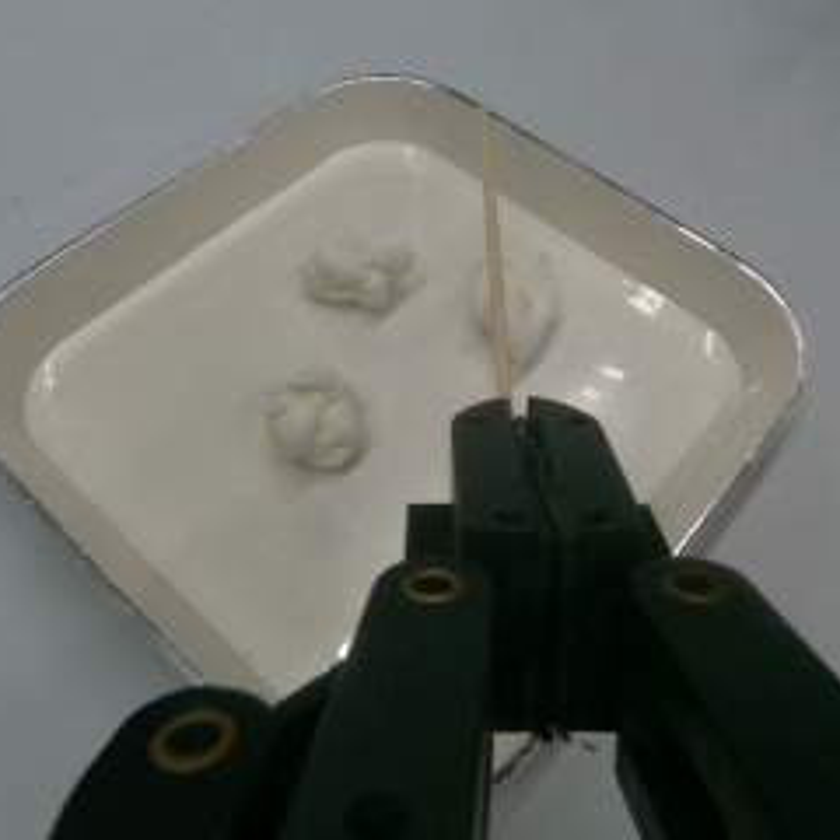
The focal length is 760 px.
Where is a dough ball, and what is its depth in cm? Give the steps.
Position in the image: (313, 418)
Endpoints: (315, 365), (315, 467)
Apparent size = 467 - 365 = 102 px
Real size ≈ 2.2 cm
Depth = focal length × real size / apparent size = 760 × 2.2 / 102 = 16.4 cm
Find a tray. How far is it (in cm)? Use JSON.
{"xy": [117, 358], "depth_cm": 18.3}
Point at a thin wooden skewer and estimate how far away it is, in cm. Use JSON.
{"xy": [488, 180], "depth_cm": 21.1}
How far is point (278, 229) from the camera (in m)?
0.207
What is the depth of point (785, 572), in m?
0.164
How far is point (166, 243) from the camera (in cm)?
19.5
